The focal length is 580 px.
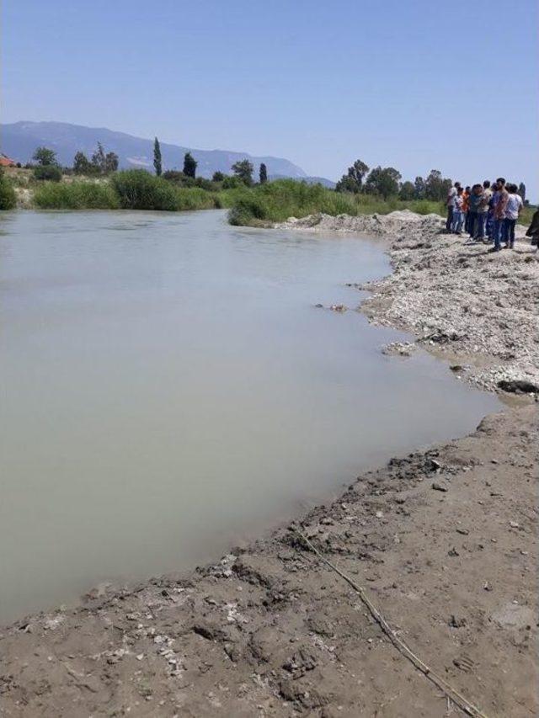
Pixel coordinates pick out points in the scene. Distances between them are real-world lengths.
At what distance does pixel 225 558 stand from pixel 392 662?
57.5 inches

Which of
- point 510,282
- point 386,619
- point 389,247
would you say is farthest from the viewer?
point 389,247

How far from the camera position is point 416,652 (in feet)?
9.70

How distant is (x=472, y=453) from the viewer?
5387 millimetres

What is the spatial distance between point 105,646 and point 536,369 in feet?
21.4

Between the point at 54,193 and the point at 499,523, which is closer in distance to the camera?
the point at 499,523

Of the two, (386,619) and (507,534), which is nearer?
(386,619)

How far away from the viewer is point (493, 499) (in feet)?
14.7

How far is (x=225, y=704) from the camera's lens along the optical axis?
2.71m

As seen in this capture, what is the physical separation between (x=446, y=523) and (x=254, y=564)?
1.43 meters

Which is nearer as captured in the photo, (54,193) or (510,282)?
(510,282)

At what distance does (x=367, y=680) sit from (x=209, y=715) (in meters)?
0.78

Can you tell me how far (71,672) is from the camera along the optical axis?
2.90 metres

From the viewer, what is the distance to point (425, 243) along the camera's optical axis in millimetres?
22109

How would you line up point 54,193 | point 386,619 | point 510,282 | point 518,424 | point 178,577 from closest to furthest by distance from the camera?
point 386,619 → point 178,577 → point 518,424 → point 510,282 → point 54,193

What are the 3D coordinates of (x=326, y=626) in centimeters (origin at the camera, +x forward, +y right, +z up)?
(318, 31, -148)

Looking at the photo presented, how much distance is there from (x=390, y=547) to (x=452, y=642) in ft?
3.03

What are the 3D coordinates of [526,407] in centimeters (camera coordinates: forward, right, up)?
(662, 296, -56)

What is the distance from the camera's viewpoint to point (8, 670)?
2.91m

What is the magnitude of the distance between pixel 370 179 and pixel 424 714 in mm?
58303

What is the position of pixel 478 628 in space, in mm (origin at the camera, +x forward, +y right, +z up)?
(3121, 1135, -1462)

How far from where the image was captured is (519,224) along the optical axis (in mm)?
24875

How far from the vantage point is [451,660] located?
291cm
